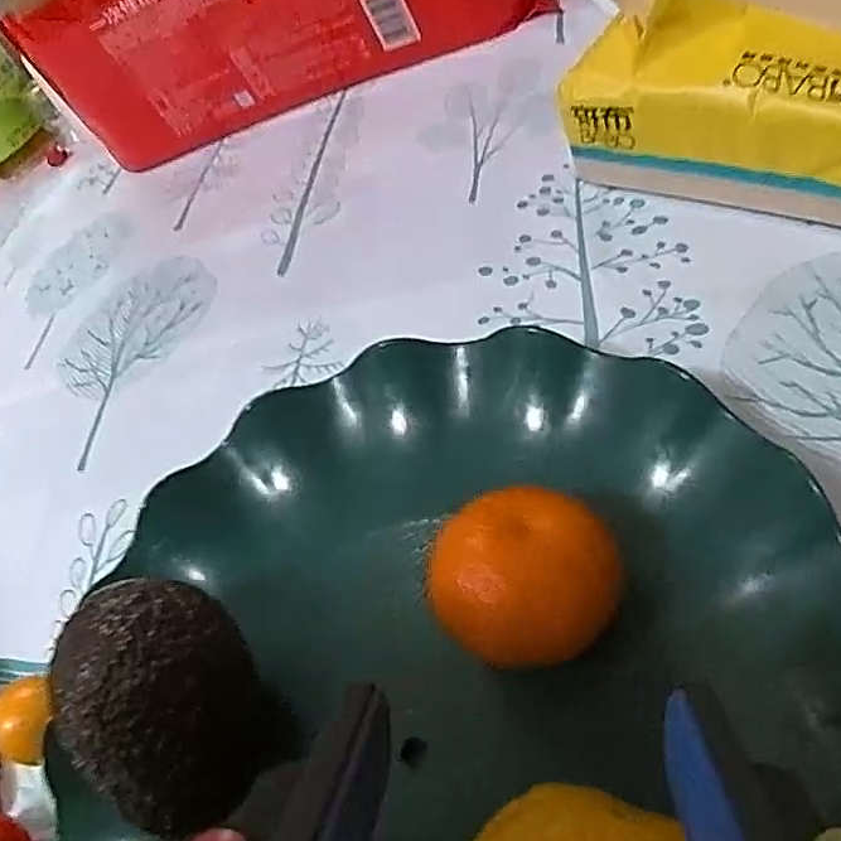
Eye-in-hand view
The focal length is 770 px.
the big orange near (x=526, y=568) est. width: 4.7 cm
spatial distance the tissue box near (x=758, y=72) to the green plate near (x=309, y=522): 21.1 cm
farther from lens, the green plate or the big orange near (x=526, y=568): the green plate
